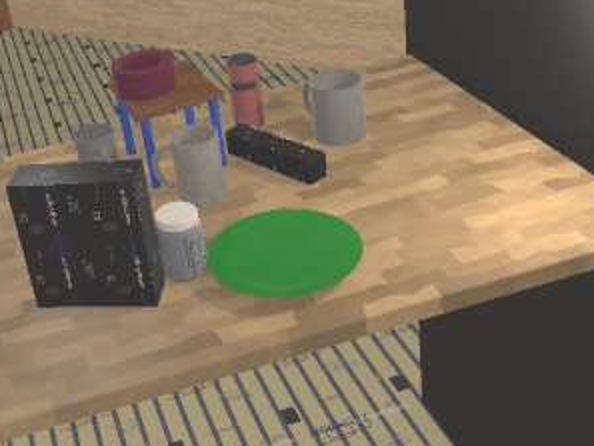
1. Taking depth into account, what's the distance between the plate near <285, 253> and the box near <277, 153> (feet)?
0.8
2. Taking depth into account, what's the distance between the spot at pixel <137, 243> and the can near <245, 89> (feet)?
1.7
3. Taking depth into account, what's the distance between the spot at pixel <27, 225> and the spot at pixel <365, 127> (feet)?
2.1
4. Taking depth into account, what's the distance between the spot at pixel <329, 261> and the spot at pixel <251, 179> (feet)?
0.9
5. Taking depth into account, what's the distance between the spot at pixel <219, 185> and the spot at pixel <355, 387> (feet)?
3.8
